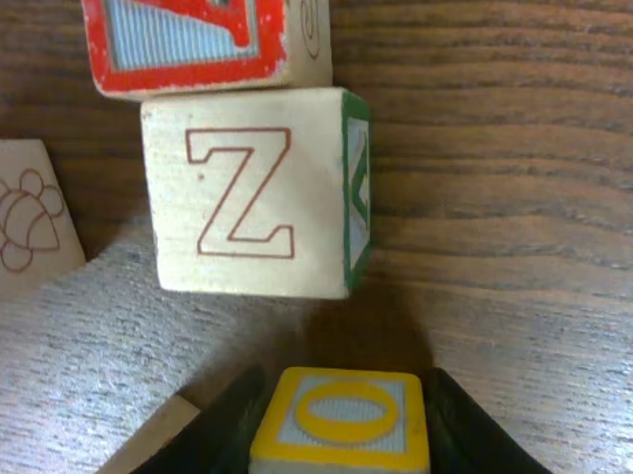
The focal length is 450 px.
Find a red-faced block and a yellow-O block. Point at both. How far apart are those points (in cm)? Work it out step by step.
Red-faced block: pixel (187, 36), depth ≈ 6.0 cm
Yellow-O block: pixel (344, 418), depth ≈ 7.5 cm
Difference across the image ≈ 6.2 cm
Depth difference = 7.5 - 6.0 = 1.5 cm
Distance = sqrt(difference across the image^2 + depth difference^2) = sqrt(6.2^2 + 1.5^2) = 6.4 cm
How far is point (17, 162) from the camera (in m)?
0.093
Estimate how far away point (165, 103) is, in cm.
6.3
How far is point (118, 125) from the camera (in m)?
0.098
